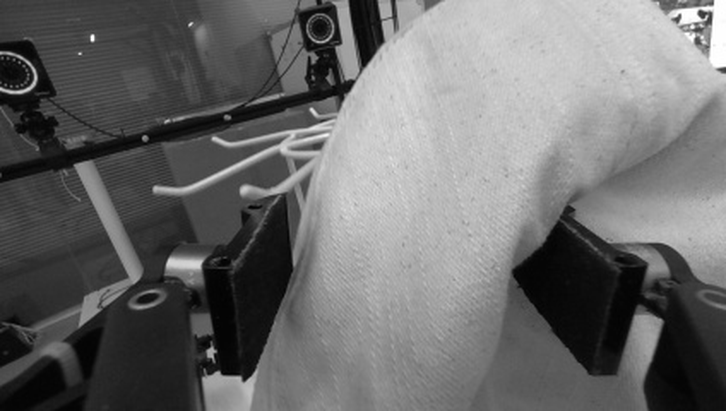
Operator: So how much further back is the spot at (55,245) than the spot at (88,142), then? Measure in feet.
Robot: 3.9 feet
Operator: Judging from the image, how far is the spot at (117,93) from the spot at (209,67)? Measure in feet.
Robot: 2.0 feet
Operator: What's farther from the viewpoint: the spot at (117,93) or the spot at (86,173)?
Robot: the spot at (117,93)
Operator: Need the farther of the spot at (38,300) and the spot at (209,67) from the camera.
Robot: the spot at (209,67)
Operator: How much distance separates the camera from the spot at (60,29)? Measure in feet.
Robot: 6.9 feet
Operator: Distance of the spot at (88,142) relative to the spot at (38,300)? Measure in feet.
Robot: 6.0 feet
